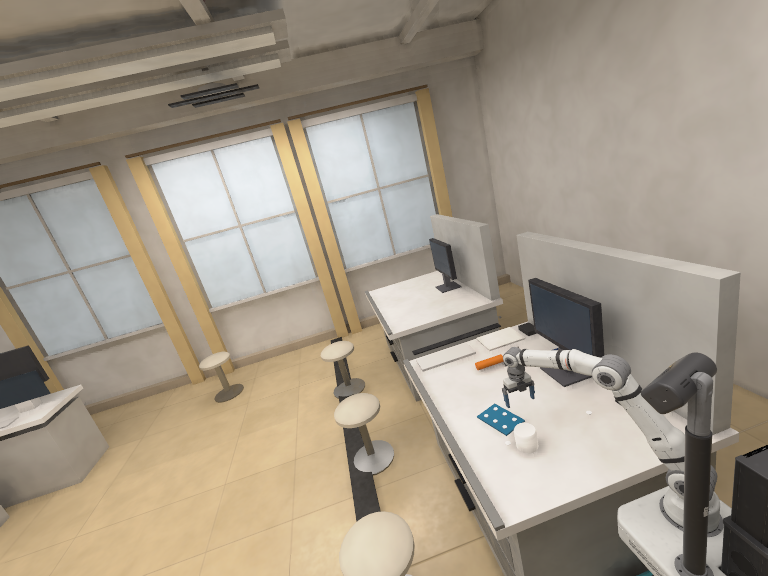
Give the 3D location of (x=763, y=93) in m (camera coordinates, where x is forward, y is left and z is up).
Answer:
(2.030, -2.158, 1.106)

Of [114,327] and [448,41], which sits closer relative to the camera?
[448,41]

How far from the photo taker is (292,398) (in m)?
4.013

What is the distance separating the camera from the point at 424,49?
436.2cm

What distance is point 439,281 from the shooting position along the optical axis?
13.592 ft

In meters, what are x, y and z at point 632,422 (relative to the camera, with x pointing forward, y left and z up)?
(1.644, -1.144, -0.619)

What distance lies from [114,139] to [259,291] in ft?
7.980

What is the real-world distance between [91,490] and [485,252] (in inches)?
168.57

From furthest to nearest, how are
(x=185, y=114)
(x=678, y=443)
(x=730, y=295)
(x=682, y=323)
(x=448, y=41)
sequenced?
(x=448, y=41) → (x=185, y=114) → (x=682, y=323) → (x=730, y=295) → (x=678, y=443)

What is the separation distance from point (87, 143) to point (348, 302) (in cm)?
358.8

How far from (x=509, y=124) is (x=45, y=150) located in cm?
535.2

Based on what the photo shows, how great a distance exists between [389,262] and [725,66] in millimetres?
3829

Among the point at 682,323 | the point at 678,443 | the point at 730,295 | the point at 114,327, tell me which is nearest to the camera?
the point at 678,443

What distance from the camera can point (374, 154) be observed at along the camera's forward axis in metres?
4.765

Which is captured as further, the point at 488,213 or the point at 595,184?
the point at 488,213

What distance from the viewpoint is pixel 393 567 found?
5.107 ft

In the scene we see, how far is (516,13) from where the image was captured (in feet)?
12.332

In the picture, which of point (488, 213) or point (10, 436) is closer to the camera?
point (10, 436)

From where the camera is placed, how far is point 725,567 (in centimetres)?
103.9

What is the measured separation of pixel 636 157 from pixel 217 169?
4.423m

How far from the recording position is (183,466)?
336.5 cm

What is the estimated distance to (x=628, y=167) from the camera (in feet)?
9.873

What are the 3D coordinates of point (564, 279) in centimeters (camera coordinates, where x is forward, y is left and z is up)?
(213.8, -108.1, 5.1)
